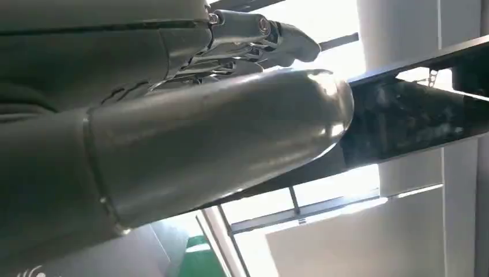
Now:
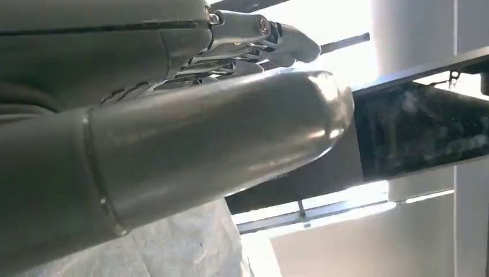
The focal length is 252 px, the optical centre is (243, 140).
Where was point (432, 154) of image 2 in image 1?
[403, 142]
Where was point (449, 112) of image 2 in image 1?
[417, 104]
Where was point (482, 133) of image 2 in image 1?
[446, 122]
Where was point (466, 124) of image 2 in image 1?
[431, 115]
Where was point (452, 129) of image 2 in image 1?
[420, 119]
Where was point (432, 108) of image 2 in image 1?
[402, 101]
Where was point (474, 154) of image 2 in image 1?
[440, 142]
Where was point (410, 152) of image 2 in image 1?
[385, 141]
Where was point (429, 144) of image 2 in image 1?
[401, 133]
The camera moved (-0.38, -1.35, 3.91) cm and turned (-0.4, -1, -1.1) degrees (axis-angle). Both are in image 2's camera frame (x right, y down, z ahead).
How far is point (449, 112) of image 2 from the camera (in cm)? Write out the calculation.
Same point in image 1: (417, 104)
Lens distortion: small
With the camera's turn undone = (417, 104) rotated by (0.4, 1, 1.1) degrees = (424, 105)
Parallax in x = 424 − 449 = -25 px
Pixels from centre = 424 − 243 = 181 px
Depth = (focal length × move right − pixels from centre × move ahead) ÷ parallax = (252 × (-0.38) − 181 × 3.91) ÷ (-25) = (-95.76 − 707.71) ÷ (-25) = -803.47 ÷ (-25) = 32.1 cm
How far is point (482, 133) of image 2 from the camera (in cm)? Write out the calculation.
Same point in image 1: (446, 122)
Lens distortion: small
With the camera's turn undone = (446, 122) rotated by (0.4, 1, 1.1) degrees = (454, 124)
Parallax in x = 454 − 482 = -28 px
Pixels from centre = 454 − 243 = 211 px
Depth = (focal length × move right − pixels from centre × move ahead) ÷ parallax = (252 × (-0.38) − 211 × 3.91) ÷ (-28) = (-95.76 − 825.01) ÷ (-28) = -920.77 ÷ (-28) = 32.9 cm
